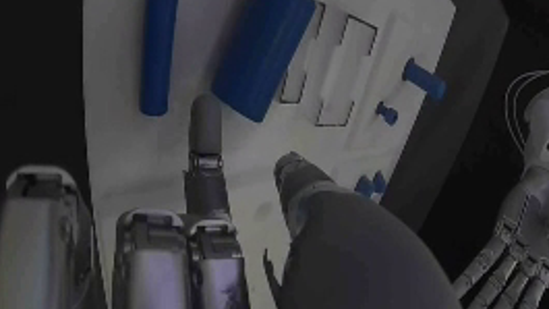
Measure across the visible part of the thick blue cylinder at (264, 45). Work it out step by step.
Actual size: about 3.0 cm
Edges: (234, 31), (290, 57)
Size in the image = sqrt((290 - 234)^2 + (57 - 31)^2) = 62 px
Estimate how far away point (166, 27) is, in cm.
11.1
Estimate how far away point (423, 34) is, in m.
0.25
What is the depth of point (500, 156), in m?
0.54
